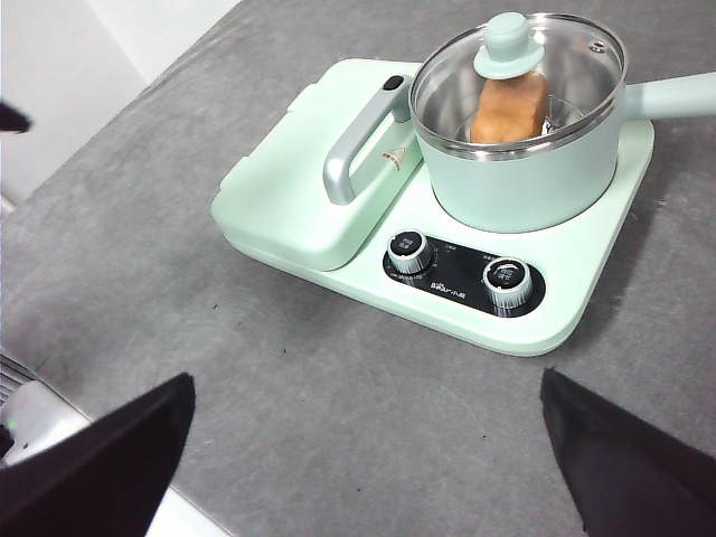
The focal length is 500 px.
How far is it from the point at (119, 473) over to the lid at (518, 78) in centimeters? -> 35.9 cm
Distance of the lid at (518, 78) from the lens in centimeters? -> 36.6 cm
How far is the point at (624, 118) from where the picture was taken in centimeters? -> 37.5 cm
